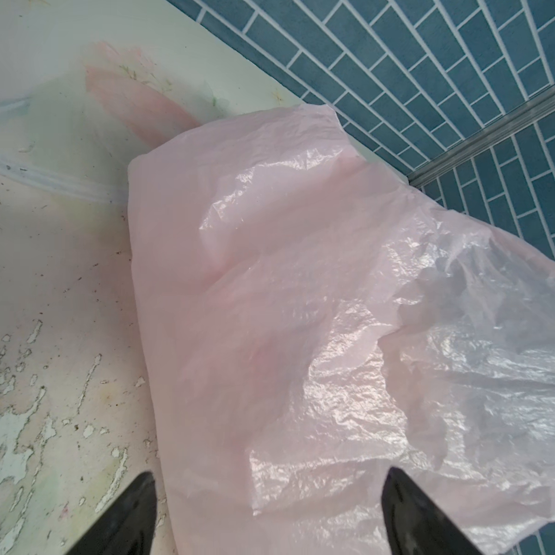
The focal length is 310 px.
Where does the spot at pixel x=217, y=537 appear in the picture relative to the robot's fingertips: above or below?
below

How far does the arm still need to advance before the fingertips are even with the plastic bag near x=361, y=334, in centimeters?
~7.8 cm

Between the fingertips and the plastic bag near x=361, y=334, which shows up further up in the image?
the plastic bag near x=361, y=334

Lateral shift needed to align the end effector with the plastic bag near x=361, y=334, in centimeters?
right: 5.1 cm

